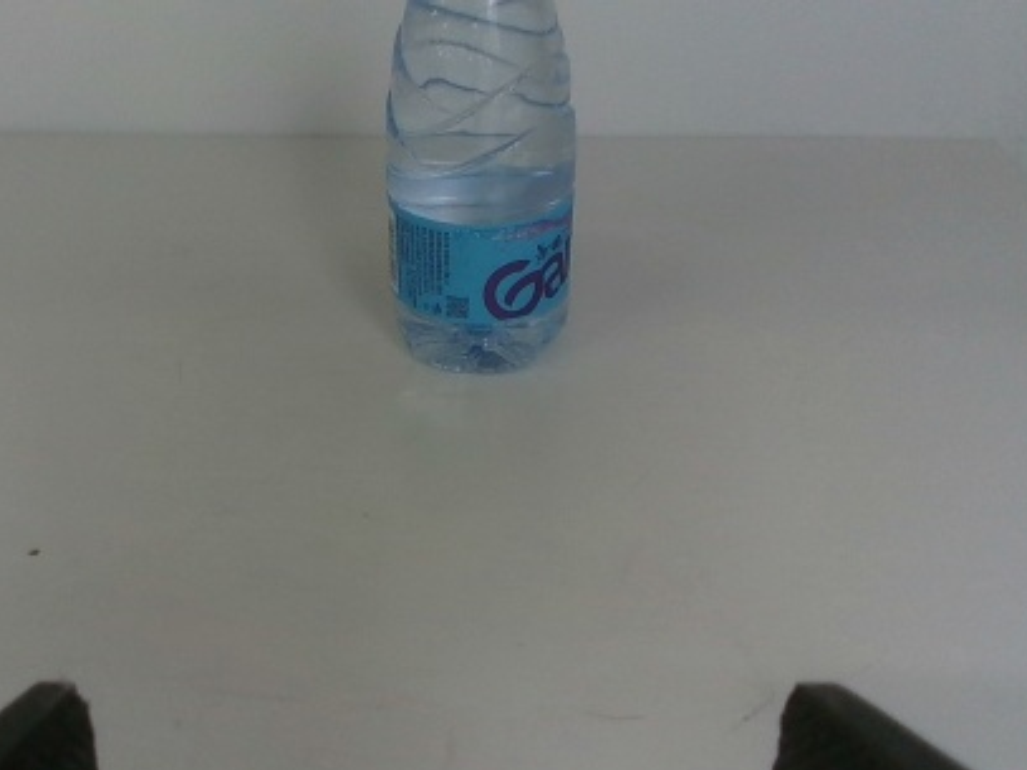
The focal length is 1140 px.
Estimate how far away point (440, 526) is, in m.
0.357
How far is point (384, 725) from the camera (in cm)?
29.4
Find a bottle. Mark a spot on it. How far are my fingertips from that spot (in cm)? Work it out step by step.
Where the fingertips would meet: at (439, 756), depth ≈ 11.9 cm
Bottle: at (480, 99), depth ≈ 37.5 cm
Forward = object depth - fingertip depth = 37.5 - 11.9 = 25.6 cm
Right of the fingertips ≈ 2.8 cm
Down from the fingertips ≈ -14.7 cm
Distance = √(forward² + right² + down²) = √(25.6² + 2.8² + (-14.7)²) = 29.7 cm
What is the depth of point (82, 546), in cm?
35.7
